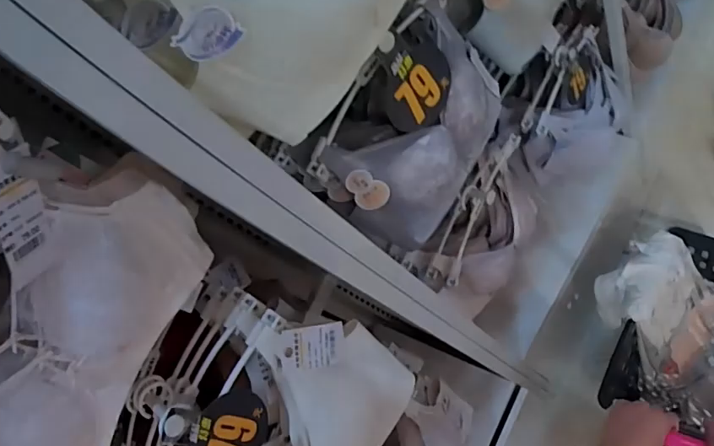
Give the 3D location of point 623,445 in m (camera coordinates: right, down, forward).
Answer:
(0.279, 0.237, 0.465)

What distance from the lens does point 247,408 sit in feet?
1.653

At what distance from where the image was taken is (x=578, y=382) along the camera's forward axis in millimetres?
1393

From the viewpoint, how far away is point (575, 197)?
109.0 centimetres

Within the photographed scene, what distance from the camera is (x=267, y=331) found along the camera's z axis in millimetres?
499

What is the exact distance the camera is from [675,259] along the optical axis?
918 millimetres

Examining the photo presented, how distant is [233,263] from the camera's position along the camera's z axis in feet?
2.213

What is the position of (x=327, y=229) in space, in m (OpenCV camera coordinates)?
(-0.029, 0.006, 0.524)

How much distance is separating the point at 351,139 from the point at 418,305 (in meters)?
0.231

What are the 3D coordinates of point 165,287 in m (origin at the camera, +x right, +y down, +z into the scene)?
(-0.170, 0.045, 0.431)

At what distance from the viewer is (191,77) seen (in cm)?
38.7

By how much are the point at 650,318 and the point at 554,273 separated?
26.0 centimetres

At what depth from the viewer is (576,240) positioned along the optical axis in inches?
43.18

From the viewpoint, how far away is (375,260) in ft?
1.928

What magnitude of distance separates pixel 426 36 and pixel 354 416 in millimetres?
462
